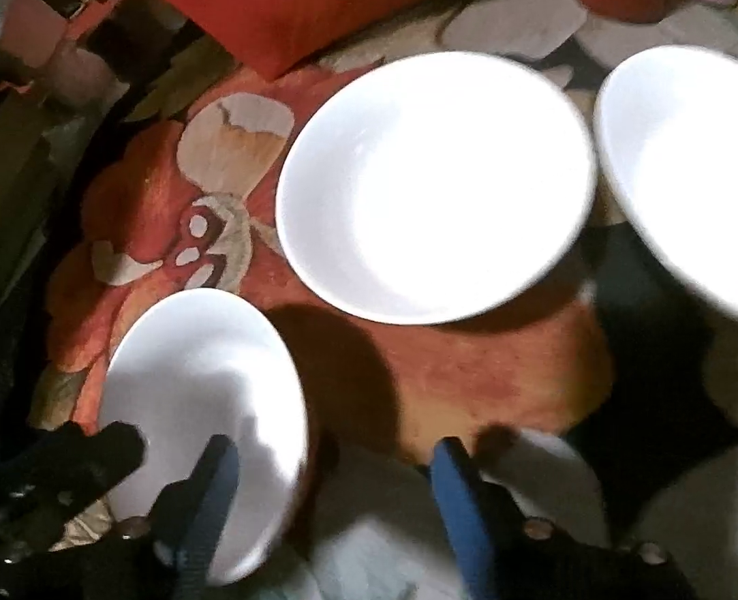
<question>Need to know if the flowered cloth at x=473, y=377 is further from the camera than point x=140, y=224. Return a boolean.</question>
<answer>false</answer>
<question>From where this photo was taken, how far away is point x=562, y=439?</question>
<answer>133 millimeters</answer>
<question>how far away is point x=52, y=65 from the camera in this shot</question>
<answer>271 millimeters</answer>
